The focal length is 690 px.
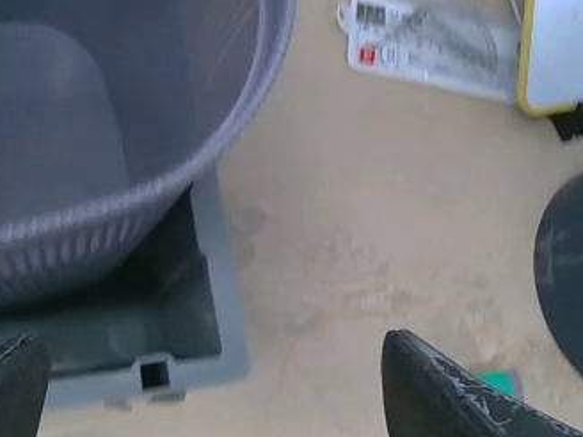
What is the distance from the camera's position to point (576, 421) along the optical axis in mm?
561

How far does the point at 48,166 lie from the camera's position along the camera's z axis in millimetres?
469

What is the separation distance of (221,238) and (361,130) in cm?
26.4

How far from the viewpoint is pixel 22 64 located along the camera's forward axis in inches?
18.86

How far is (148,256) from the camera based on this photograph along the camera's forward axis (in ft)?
1.448

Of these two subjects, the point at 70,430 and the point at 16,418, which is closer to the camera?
the point at 16,418

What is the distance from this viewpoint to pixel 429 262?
1.815 ft

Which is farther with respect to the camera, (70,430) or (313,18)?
(313,18)

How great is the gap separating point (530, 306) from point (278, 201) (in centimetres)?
22.8

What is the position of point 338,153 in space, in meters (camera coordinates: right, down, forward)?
(0.037, -0.051, 0.552)

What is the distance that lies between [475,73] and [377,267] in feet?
0.669

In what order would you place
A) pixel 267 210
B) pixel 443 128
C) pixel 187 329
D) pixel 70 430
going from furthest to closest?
pixel 443 128 > pixel 267 210 > pixel 70 430 > pixel 187 329

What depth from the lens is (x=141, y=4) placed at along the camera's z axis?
1.273ft

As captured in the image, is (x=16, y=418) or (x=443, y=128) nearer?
(x=16, y=418)

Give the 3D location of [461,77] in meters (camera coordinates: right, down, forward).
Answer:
(0.146, -0.122, 0.608)

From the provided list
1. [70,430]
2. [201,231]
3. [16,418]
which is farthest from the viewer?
[70,430]

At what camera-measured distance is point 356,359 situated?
1.682 ft

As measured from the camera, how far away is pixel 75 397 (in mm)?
288

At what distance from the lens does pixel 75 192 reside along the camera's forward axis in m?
0.472

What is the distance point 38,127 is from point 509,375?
39.3 centimetres

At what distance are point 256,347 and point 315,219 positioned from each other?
10.8 cm

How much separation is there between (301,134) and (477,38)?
0.200m

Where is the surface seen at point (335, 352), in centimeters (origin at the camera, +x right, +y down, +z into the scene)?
(3.1, 9.8, 50.9)
